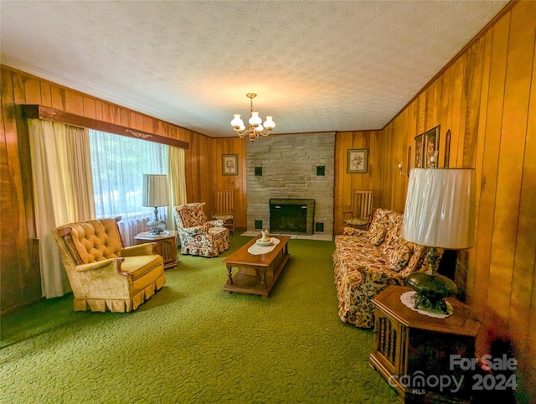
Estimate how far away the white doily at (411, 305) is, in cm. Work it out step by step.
Edges: (399, 297), (453, 313)
Real size ≈ 36.9 cm
Size in pixels = √((453 - 399)² + (313 - 297)²) = 56 px
Focal length ≈ 250 px
Distance = focal length × real size / size in pixels = 250 × 36.9 / 56 = 164.7 cm
